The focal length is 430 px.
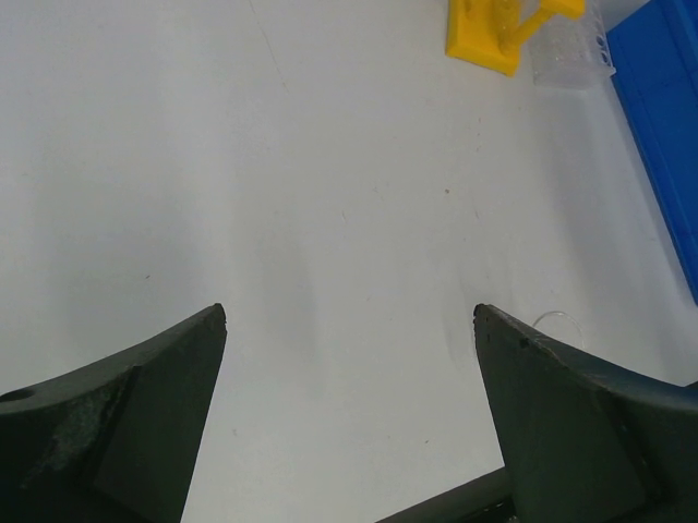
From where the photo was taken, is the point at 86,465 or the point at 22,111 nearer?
the point at 86,465

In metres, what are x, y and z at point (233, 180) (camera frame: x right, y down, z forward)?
(-0.090, -0.064, 0.321)

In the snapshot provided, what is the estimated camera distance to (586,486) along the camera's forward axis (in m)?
0.076

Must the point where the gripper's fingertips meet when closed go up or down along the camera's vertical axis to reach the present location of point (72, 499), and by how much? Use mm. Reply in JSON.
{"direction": "down", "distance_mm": 23}

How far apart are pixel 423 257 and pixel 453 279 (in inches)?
1.33

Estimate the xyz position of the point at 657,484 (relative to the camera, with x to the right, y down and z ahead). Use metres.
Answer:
(0.044, 0.032, 0.061)

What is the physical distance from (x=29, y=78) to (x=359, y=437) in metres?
0.342

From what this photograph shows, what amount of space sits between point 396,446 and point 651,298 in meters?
0.332

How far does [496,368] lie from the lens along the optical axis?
0.123 meters

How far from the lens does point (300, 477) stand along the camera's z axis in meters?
0.307

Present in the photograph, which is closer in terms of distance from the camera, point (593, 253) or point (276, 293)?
point (276, 293)

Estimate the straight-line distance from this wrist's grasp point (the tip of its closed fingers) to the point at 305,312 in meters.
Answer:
0.180

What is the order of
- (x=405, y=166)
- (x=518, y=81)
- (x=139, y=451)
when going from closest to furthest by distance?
1. (x=139, y=451)
2. (x=405, y=166)
3. (x=518, y=81)

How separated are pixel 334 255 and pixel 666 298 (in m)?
0.385

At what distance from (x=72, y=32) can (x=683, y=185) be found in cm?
58.0

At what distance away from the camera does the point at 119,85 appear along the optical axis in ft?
0.991

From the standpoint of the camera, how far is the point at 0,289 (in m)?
0.261

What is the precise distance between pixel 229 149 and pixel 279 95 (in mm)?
64

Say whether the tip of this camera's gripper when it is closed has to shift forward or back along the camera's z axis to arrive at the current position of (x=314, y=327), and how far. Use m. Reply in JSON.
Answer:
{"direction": "forward", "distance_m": 0.177}

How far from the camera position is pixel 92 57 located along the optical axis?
0.979 feet

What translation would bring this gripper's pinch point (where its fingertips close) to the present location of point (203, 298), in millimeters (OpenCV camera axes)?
(-104, 6, 152)

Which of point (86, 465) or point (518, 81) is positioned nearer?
point (86, 465)

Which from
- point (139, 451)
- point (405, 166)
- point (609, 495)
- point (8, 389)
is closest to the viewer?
point (609, 495)

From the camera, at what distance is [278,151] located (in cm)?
33.6

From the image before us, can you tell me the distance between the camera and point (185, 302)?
0.297 metres

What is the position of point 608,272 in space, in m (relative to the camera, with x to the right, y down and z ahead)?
(0.266, 0.008, 0.440)

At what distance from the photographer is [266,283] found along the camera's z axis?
31.8 cm
